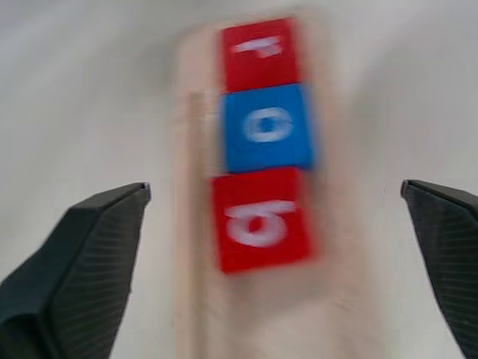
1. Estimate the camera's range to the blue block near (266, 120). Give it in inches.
5.1 in.
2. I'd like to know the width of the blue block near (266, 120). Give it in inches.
About 1.2 in across.
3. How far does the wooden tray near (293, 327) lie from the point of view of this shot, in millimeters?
Depth: 123 mm.
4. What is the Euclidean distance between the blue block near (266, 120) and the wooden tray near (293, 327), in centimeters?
7.0 cm or so.
